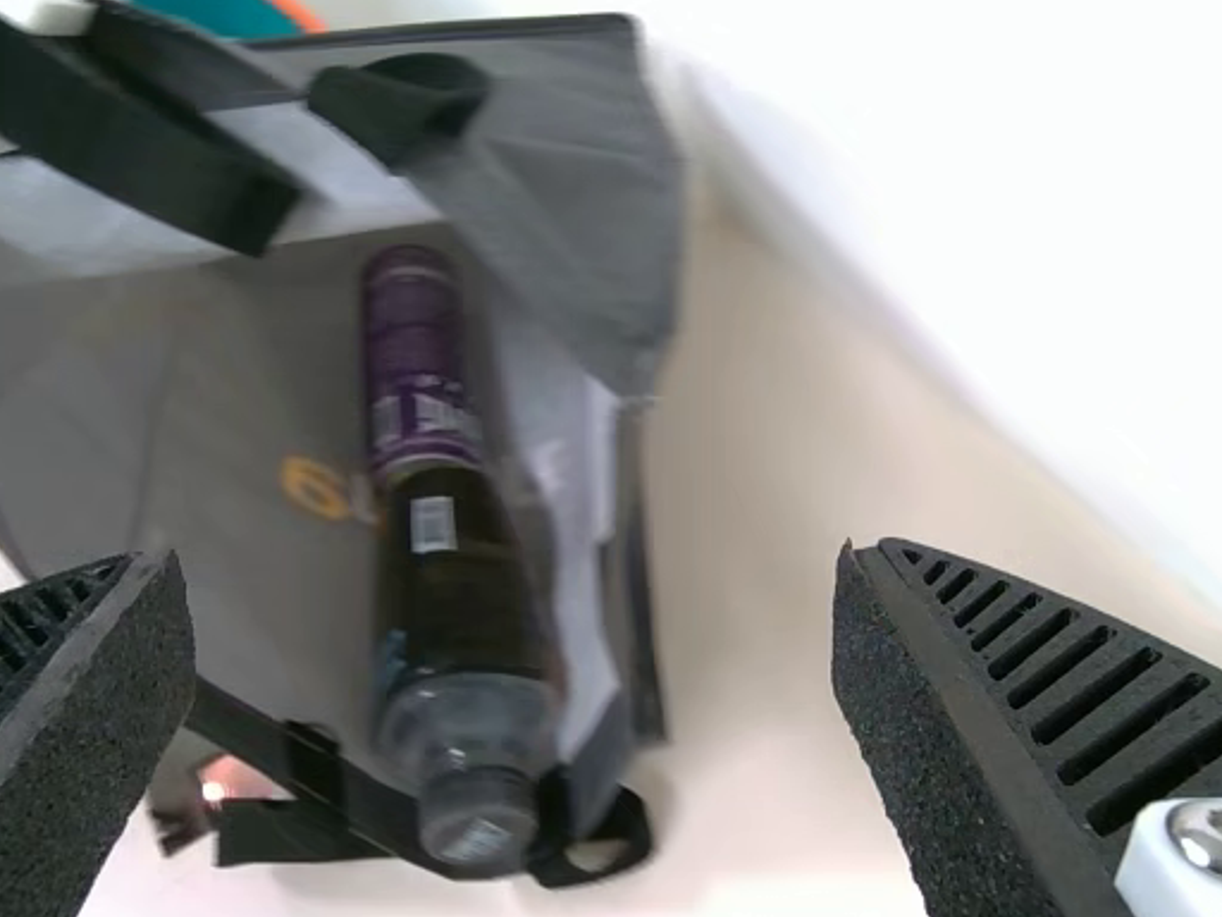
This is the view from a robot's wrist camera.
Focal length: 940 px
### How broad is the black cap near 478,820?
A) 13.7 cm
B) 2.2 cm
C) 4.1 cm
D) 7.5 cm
C) 4.1 cm

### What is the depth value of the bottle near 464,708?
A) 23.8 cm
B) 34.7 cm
B) 34.7 cm

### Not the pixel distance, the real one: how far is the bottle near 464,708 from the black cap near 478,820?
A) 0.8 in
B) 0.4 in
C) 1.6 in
C) 1.6 in

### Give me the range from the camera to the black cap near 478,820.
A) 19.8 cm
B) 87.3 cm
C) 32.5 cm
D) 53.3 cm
C) 32.5 cm

